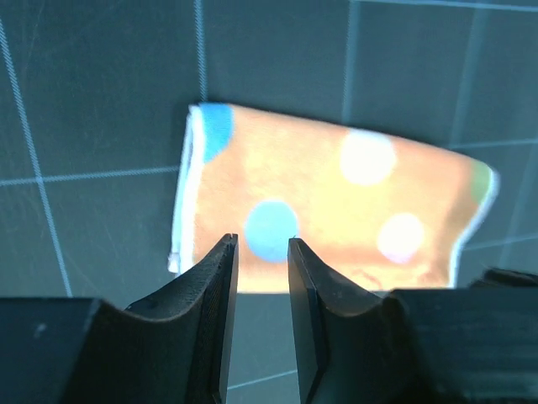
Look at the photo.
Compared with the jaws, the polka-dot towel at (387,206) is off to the right.
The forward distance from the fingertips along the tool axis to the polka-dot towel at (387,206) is 90 millimeters.
